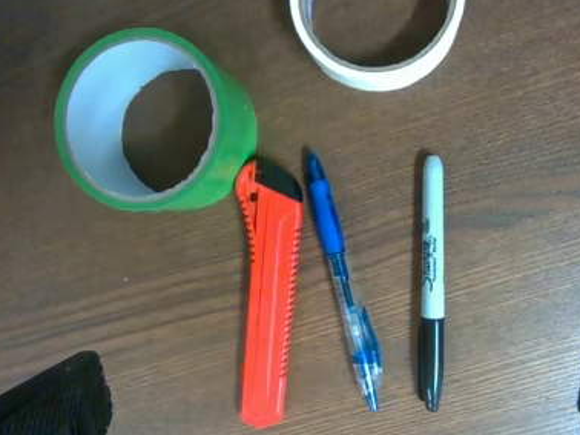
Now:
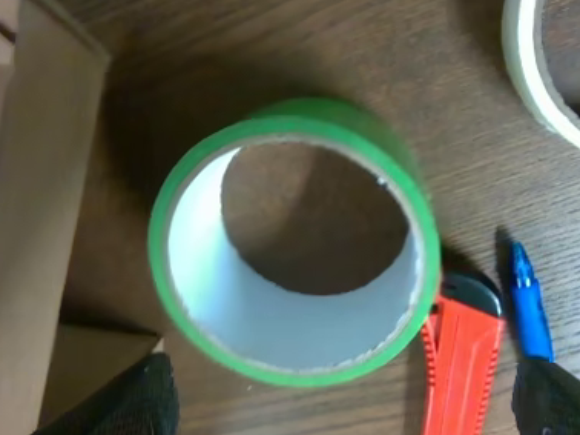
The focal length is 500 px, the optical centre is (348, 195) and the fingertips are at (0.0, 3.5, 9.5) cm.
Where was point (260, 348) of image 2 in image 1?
[116, 185]
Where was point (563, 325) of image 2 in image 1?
[354, 223]
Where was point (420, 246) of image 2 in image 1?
[215, 104]
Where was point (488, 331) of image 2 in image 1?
[290, 211]
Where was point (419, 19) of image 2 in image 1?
[252, 12]
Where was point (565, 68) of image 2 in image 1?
[339, 39]
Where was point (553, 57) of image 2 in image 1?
[331, 34]
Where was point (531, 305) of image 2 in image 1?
[322, 195]
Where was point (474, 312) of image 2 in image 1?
[279, 196]
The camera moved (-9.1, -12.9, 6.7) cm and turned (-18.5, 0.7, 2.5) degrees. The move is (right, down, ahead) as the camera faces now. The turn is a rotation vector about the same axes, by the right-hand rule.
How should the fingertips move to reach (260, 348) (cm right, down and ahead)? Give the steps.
In image 1: (116, 185)
Lens distortion: small
Corrected for the turn = (116, 185) rotated by (18.5, -0.7, -2.5) degrees = (91, 27)
Shift in y = 27 − 348 = -321 px
Pixels from centre = 27 − 195 = -168 px
Depth = (focal length × move down − pixels from centre × move ahead) ÷ shift = (500 × (-12.9) − (-168) × 6.7) ÷ (-321) = (-6450 − (-1125.6)) ÷ (-321) = -5324.4 ÷ (-321) = 16.6 cm
Right of the camera = (x − centre x) × depth ÷ focal length = (260 − 348) × 16.6 ÷ 500 = -2.9 cm
Down from the camera = (y − centre y) × depth ÷ focal length = (348 − 195) × 16.6 ÷ 500 = 5.1 cm
Offset = (right, down, depth) − fingertips = (-2.9, 5.1, 16.6) − (0.0, 3.5, 9.5) = (-2.9, 1.6, 7.1) cm
Is that point where the fingertips would close? no
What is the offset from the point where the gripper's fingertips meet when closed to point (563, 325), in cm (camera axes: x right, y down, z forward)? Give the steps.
In image 1: (354, 223)
Lens distortion: small
Corrected for the turn = (354, 223) rotated by (18.5, -0.7, -2.5) degrees = (346, 58)
Shift in y = 58 − 325 = -267 px
Pixels from centre = 58 − 195 = -137 px
Depth = (focal length × move down − pixels from centre × move ahead) ÷ shift = (500 × (-12.9) − (-137) × 6.7) ÷ (-267) = (-6450 − (-917.9)) ÷ (-267) = -5532.1 ÷ (-267) = 20.7 cm
Right of the camera = (x − centre x) × depth ÷ focal length = (563 − 348) × 20.7 ÷ 500 = 8.9 cm
Down from the camera = (y − centre y) × depth ÷ focal length = (325 − 195) × 20.7 ÷ 500 = 5.4 cm
Offset = (right, down, depth) − fingertips = (8.9, 5.4, 20.7) − (0.0, 3.5, 9.5) = (8.9, 1.9, 11.2) cm
Is that point where the fingertips would close? no
